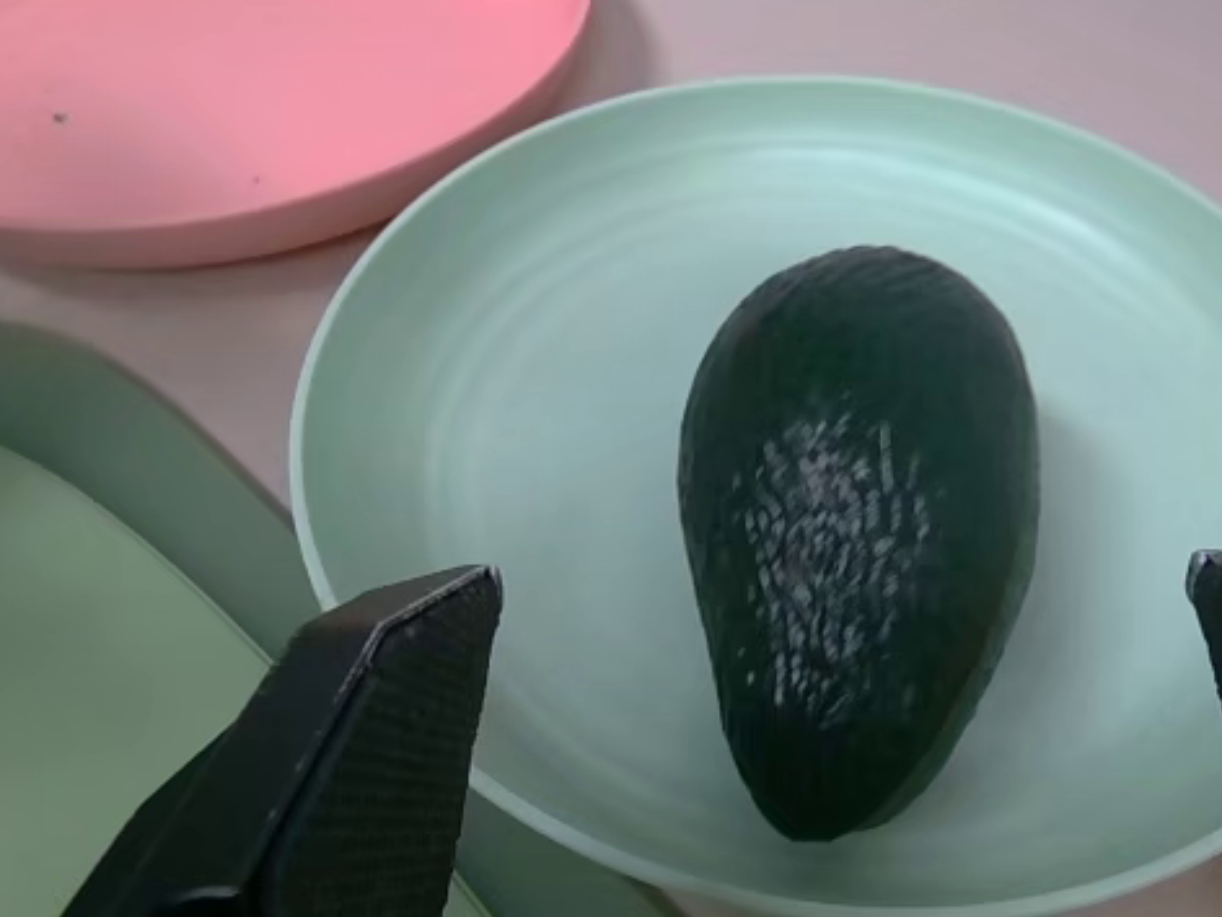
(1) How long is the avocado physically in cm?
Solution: 8.7
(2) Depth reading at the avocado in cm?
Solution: 14.0
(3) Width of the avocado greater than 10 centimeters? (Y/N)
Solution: N
